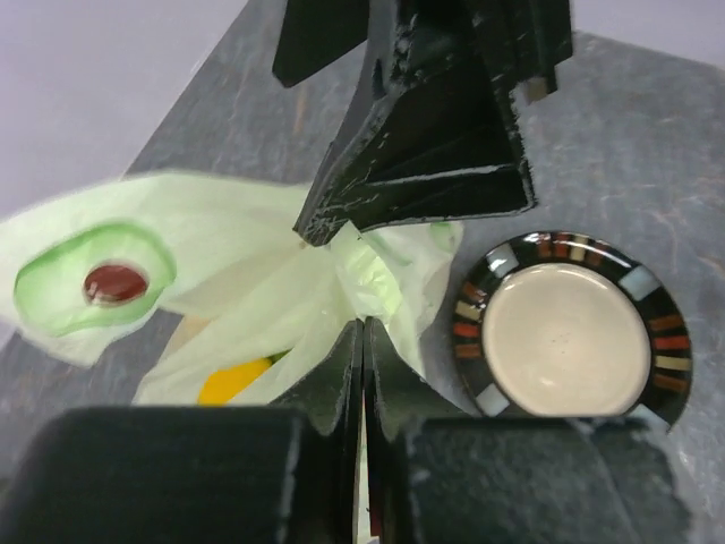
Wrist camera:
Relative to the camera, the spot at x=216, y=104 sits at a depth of 0.557 m.
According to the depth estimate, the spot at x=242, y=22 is 0.609 m from the camera.
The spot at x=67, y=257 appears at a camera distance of 0.162 m.
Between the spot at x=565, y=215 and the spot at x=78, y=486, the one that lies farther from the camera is the spot at x=565, y=215.
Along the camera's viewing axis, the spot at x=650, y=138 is 0.521 m out.
